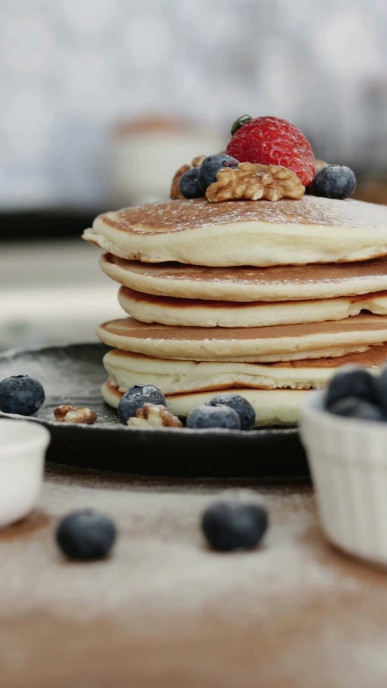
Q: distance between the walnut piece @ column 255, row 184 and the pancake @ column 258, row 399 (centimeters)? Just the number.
7.6
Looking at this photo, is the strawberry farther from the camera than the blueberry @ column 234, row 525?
yes
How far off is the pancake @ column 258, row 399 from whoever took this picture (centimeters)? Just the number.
44.7
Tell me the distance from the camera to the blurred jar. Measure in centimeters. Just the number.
112.7
